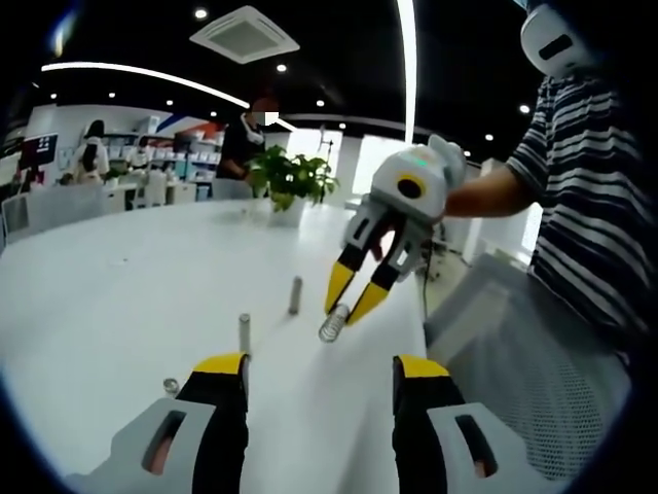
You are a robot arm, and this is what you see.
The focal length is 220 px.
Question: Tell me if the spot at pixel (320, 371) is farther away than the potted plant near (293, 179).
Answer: no

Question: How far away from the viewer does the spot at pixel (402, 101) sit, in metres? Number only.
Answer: 3.099

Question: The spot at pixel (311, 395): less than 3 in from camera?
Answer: no

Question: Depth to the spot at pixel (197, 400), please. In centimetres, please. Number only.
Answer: 6.1

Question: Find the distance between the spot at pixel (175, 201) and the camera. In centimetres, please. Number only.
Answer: 230.7

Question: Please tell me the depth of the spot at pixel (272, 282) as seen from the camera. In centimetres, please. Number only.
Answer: 40.0

